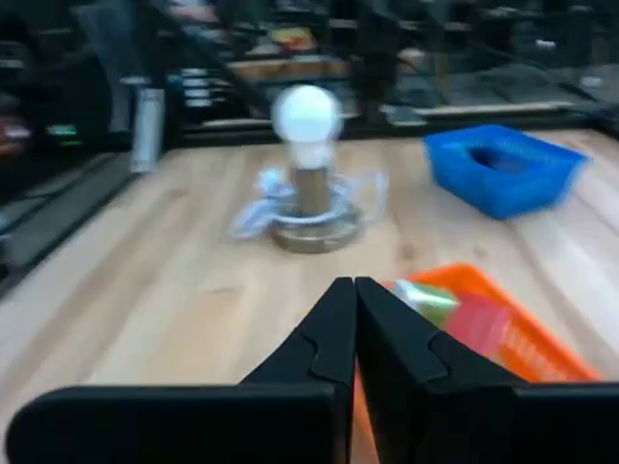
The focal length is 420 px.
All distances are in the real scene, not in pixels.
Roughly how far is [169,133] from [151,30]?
0.17 m

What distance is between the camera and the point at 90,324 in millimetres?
349

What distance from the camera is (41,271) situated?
16.79 inches

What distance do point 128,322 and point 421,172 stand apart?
400 mm

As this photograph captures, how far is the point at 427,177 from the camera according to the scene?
0.55m

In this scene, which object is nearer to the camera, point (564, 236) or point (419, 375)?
point (419, 375)

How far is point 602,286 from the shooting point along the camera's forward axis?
33.2 centimetres

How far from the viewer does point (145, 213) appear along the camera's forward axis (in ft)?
1.72

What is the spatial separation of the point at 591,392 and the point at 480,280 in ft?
0.82

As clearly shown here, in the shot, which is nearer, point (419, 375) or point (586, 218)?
point (419, 375)

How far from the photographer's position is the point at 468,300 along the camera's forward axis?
0.25 m

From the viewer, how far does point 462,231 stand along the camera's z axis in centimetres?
42.3

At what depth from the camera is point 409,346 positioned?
6.8cm

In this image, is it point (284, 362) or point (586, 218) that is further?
point (586, 218)

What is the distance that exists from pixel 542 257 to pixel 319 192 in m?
0.22

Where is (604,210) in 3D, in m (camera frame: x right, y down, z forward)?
(0.313, -0.023, 0.431)

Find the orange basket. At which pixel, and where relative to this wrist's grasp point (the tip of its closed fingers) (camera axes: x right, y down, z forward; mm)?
(498, 338), offset (86, 38, 110)

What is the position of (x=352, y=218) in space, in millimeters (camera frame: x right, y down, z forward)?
(46, -14, 440)
